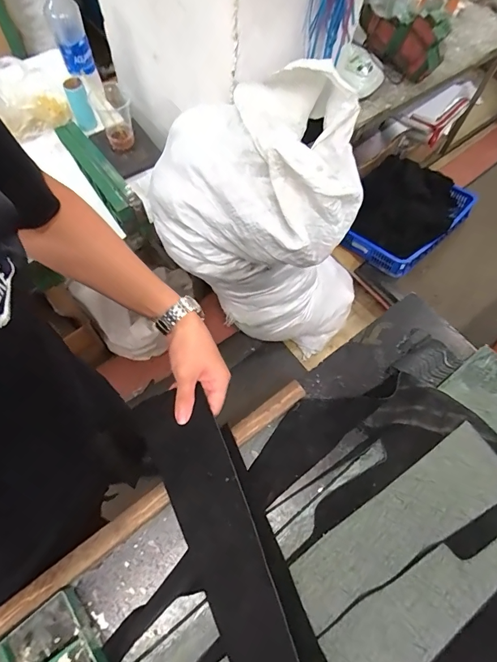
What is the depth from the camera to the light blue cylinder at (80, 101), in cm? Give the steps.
Edge pixels: (70, 77), (90, 132)
True size across the line of sight ≈ 17.6 cm
Size in pixels = √((90 − 70)² + (132 − 77)²) = 59 px
Focal length ≈ 380 px
Depth = focal length × true size ÷ size in pixels = 380 × 17.6 ÷ 59 = 113.4 cm
